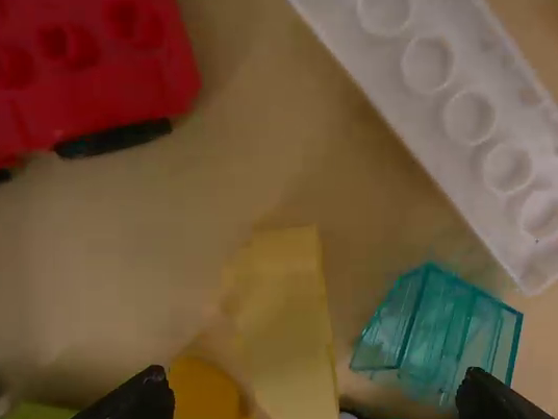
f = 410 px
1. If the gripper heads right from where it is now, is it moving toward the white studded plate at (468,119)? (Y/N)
Y
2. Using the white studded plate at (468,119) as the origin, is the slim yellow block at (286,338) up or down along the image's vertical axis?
Down
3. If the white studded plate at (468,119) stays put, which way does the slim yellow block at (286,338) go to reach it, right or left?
Right
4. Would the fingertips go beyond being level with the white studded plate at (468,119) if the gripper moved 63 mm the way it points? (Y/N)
Y
